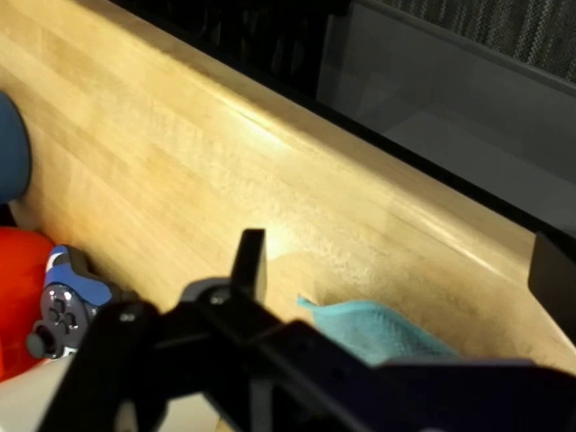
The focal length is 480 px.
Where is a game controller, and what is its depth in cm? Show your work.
Position in the image: (77, 292)
Edge pixels: (31, 353), (93, 274)
Apparent size = sqrt((93 - 31)^2 + (353 - 274)^2) = 100 px
Actual size ≈ 6.9 cm
Depth = focal length * actual size / apparent size = 480 * 6.9 / 100 = 33.1 cm
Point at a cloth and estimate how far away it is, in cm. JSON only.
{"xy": [362, 325], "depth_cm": 21.0}
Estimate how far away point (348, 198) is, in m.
0.22
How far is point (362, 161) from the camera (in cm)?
22.3
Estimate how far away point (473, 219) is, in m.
0.20
